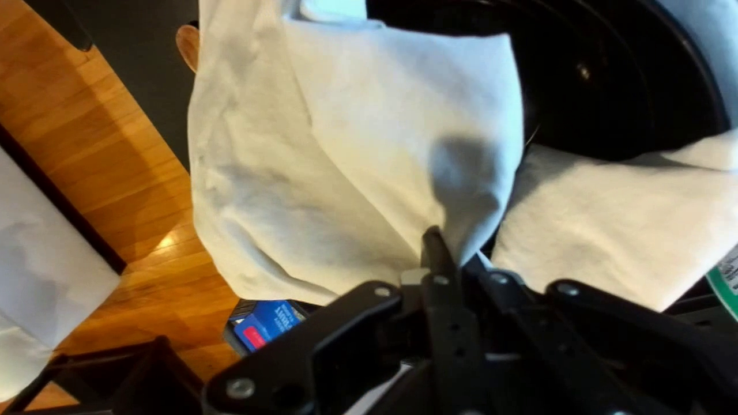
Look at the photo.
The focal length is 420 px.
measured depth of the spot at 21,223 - 1518 millimeters
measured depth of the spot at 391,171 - 168 millimeters
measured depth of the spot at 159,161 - 1539 millimeters
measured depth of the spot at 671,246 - 226 millimeters
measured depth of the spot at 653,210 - 230 millimeters
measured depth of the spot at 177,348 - 2193 millimeters
